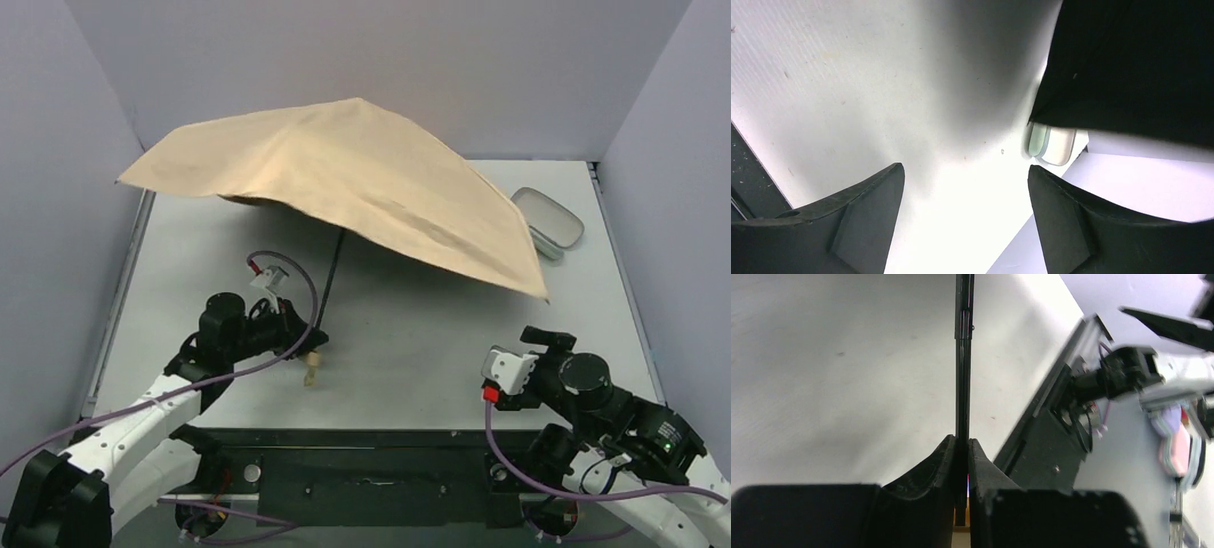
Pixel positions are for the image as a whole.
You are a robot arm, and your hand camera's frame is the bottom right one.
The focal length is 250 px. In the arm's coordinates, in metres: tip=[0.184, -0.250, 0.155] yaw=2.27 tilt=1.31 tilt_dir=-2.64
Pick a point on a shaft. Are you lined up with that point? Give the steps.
Shaft: at (963, 360)
Where the gripper would land if it went straight down: (886, 468)
Error right in the picture ≈ -0.027 m, after correcting for the viewing angle (in raw pixels, the point is right of the landing spot)
Error up in the picture ≈ 0.028 m
Picture right, in the arm's axes = (cos(yaw), sin(yaw)) = (cos(2.27), sin(2.27)) = (-0.644, 0.765)
Picture up, in the arm's axes = (-sin(yaw), cos(yaw)) = (-0.765, -0.644)
Move = error right * picture right + error up * picture up = -0.027 * (-0.644, 0.765) + 0.028 * (-0.765, -0.644) = (-0.004, -0.039) m
New position = tip + move = (0.184, -0.250) + (-0.004, -0.039) = (0.180, -0.289) m
Distance to move = sqrt((-0.004)^2 + (-0.039)^2) = 0.039 m
Lined up (within 0.02 m)? 0.039 >= 0.02, so no
